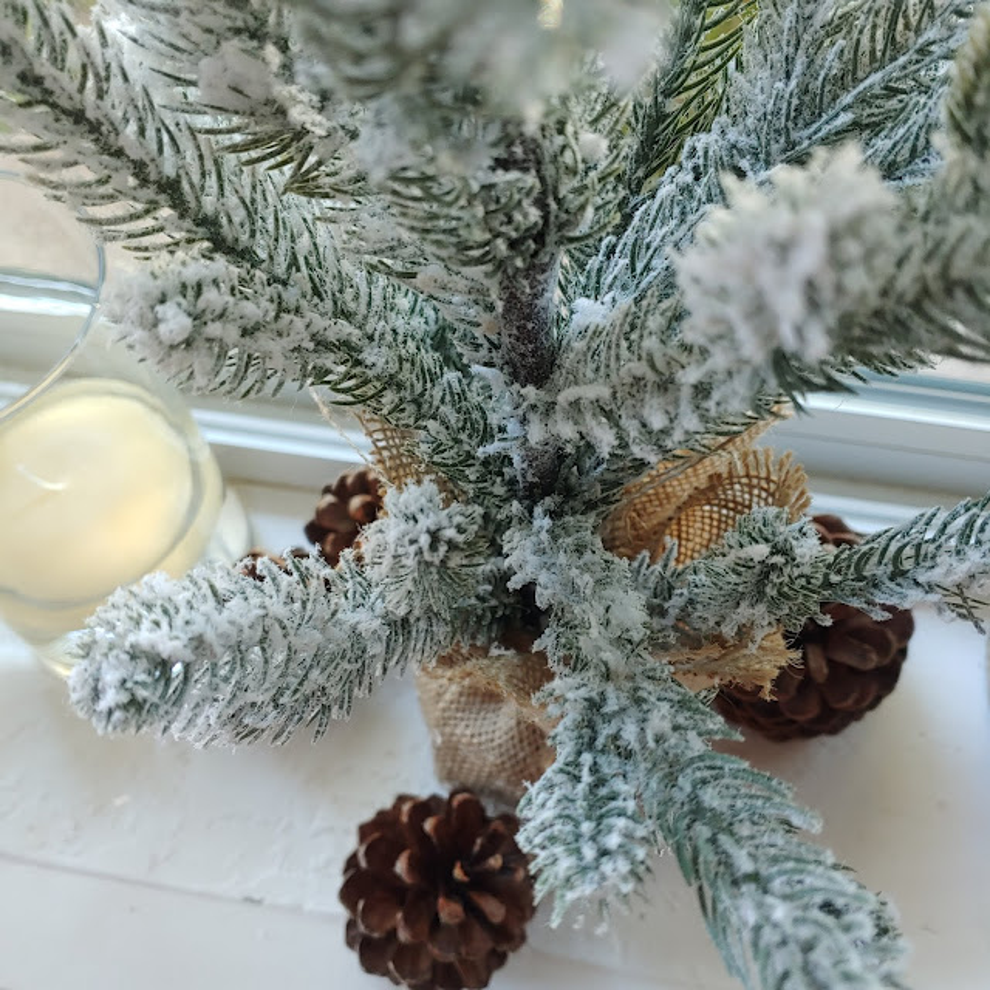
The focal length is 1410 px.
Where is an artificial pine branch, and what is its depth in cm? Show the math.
Pixel: (286, 631)
Opposite edges: (73, 703), (491, 566)
Span in the image = √((491 − 73)² + (703 − 566)²) = 440 px
Physical span ≈ 9.0 cm
Depth = focal length × physical span ÷ span in the image = 1410 × 9.0 ÷ 440 = 28.8 cm
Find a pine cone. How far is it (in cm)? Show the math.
Pixel: (828, 667)
Opposite edges: (769, 738), (888, 610)
Span in the image = √((888 − 769)² + (738 − 610)²) = 175 px
Physical span ≈ 5.3 cm
Depth = focal length × physical span ÷ span in the image = 1410 × 5.3 ÷ 175 = 42.7 cm
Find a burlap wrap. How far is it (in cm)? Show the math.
Pixel: (639, 522)
Opposite edges: (435, 738), (788, 457)
Span in the image = √((788 − 435)² + (738 − 457)²) = 451 px
Physical span ≈ 12.1 cm
Depth = focal length × physical span ÷ span in the image = 1410 × 12.1 ÷ 451 = 37.8 cm
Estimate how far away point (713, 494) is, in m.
0.382
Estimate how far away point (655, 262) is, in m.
0.298
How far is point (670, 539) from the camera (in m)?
0.386
